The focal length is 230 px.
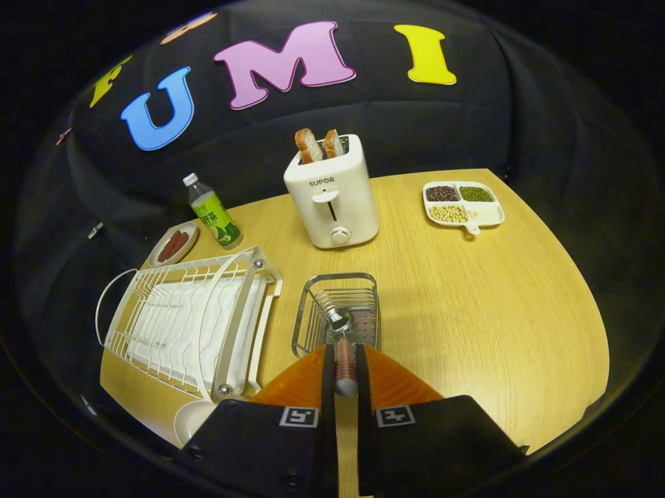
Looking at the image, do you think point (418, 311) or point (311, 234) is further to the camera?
point (311, 234)

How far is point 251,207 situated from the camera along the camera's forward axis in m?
0.630

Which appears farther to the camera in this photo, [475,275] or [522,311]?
[475,275]

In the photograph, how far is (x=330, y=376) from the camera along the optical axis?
0.096 meters

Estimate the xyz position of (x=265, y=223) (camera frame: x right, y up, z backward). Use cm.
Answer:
(-16.3, 7.3, -53.3)

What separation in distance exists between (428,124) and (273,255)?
1.951 ft

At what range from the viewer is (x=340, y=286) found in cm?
32.6

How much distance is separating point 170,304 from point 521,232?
2.341 ft

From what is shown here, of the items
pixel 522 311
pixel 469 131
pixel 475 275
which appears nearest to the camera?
pixel 522 311

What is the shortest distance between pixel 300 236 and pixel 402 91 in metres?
0.537

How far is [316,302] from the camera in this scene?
23.9 centimetres

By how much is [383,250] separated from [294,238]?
184 millimetres

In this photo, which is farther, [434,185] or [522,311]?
[434,185]

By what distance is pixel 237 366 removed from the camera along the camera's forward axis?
0.810ft

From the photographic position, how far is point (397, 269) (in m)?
0.322

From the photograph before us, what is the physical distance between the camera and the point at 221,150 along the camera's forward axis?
0.576 metres

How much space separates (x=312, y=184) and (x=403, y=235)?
0.596ft

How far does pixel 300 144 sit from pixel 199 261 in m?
0.282

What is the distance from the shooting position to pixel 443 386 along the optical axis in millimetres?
175

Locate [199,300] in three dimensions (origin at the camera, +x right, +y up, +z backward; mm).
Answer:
(-256, -109, -372)

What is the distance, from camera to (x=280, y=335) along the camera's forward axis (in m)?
0.283

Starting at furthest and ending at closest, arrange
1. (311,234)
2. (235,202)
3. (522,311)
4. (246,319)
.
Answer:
1. (235,202)
2. (311,234)
3. (246,319)
4. (522,311)

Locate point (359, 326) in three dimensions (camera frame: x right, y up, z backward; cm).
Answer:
(3.1, -10.7, -25.6)
